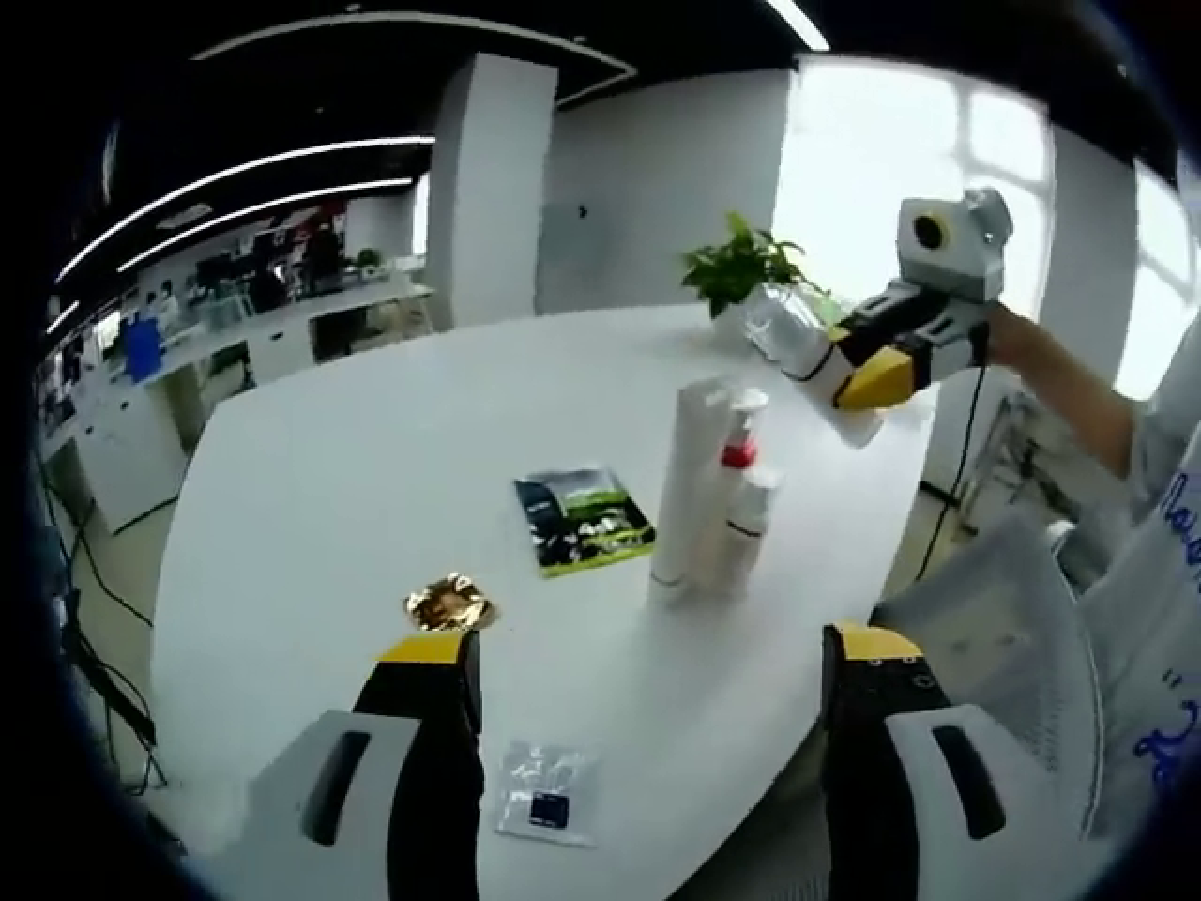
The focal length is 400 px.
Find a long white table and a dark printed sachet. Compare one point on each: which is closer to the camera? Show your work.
Long white table: pixel (338, 509), depth ≈ 35.1 cm
Dark printed sachet: pixel (584, 519), depth ≈ 39.0 cm
Compare the depths: 35.1 < 39.0
Answer: long white table
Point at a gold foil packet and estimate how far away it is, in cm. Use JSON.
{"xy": [449, 603], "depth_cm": 28.3}
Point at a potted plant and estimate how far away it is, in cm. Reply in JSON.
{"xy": [734, 267], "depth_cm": 97.8}
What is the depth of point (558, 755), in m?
0.194
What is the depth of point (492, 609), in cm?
28.7
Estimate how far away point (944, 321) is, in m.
0.178
